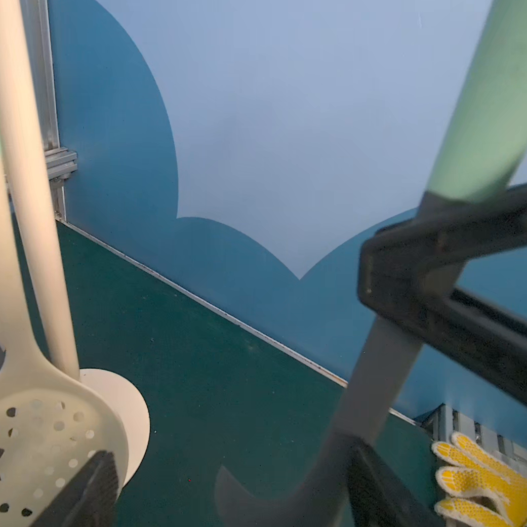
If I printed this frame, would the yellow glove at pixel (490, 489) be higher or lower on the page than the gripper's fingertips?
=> lower
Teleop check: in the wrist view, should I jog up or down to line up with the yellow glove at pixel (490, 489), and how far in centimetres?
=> 29.5 down
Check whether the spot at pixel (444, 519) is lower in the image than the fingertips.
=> yes
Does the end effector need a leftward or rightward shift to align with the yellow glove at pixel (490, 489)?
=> right
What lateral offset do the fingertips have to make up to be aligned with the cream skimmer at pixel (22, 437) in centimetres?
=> 11.9 left
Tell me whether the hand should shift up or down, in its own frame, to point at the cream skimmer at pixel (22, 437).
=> down
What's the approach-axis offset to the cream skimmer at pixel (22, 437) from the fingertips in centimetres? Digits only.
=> 6.8
